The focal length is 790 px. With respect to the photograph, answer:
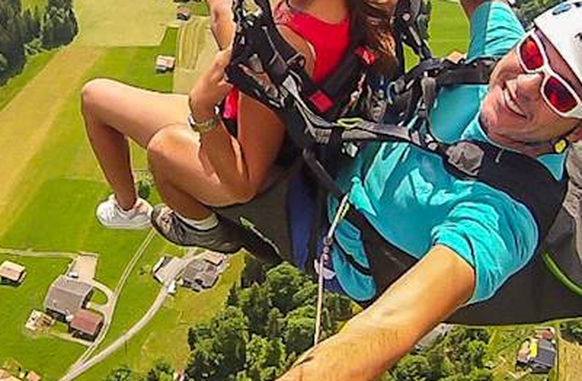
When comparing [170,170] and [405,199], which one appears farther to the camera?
[170,170]

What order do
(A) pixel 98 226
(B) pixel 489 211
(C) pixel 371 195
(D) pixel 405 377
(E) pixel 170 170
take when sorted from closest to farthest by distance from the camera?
(B) pixel 489 211, (C) pixel 371 195, (E) pixel 170 170, (D) pixel 405 377, (A) pixel 98 226

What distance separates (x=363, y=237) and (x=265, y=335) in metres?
18.8

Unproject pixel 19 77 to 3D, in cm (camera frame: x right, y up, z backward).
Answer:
(-1263, 523, -3552)

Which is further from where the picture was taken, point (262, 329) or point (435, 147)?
point (262, 329)

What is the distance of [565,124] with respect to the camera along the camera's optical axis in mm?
2795

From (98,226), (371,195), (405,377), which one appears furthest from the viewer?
(98,226)

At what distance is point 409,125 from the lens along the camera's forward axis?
3.29m

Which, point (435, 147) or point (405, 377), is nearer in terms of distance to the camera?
point (435, 147)

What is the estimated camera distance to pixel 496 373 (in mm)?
21019

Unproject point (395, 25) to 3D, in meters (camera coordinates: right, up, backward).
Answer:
(0.48, 0.76, -3.65)

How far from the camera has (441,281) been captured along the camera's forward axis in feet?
7.59

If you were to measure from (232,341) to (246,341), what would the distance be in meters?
0.52

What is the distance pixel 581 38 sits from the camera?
2.79 meters

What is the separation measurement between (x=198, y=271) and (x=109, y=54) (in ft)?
52.8

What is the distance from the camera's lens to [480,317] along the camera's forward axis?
3.55m

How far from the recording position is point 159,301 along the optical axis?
77.7 ft

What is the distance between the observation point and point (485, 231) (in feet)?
8.32

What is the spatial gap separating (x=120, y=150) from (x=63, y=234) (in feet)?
74.8

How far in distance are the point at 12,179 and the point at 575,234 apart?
2811cm

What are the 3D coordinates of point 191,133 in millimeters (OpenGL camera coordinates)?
(-467, 269, -3649)

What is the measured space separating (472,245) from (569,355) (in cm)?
2110

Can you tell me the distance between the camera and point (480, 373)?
19404 mm
